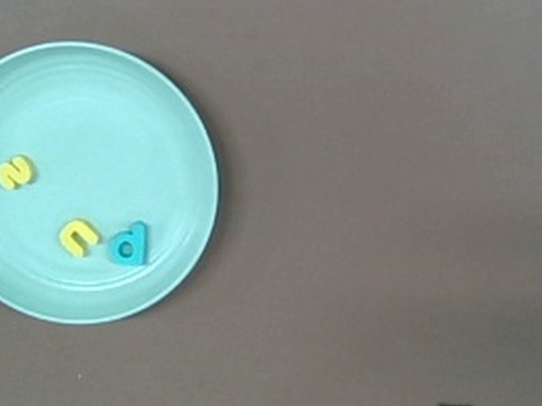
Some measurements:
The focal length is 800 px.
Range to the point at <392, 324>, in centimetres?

59.9

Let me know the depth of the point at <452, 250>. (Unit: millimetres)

586

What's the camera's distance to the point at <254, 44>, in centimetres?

55.3

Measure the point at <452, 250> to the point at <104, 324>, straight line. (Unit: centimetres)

26.2

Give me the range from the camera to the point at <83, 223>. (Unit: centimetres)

57.3

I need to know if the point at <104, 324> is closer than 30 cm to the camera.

No.

